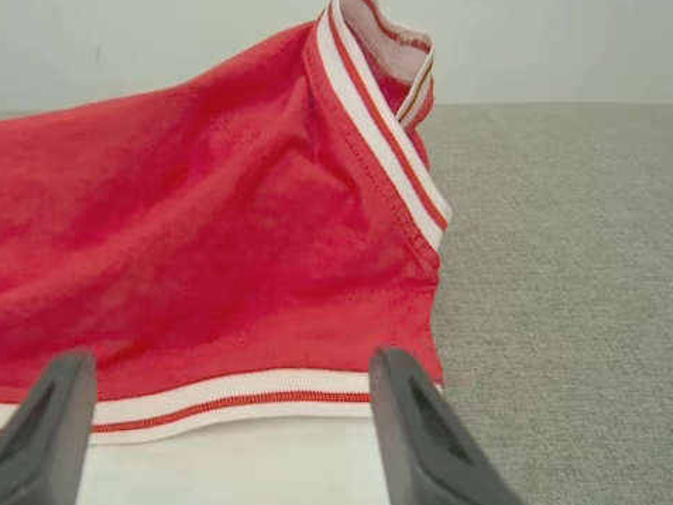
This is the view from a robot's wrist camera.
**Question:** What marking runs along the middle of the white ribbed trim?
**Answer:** A red stripe

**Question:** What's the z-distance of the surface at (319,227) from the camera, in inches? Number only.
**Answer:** 9.7

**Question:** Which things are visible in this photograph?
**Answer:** Red garment with white trim, two gripper fingers, grey textured surface, white surface

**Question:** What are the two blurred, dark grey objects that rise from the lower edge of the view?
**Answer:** Gripper fingers

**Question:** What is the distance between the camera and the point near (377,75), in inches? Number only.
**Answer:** 11.1

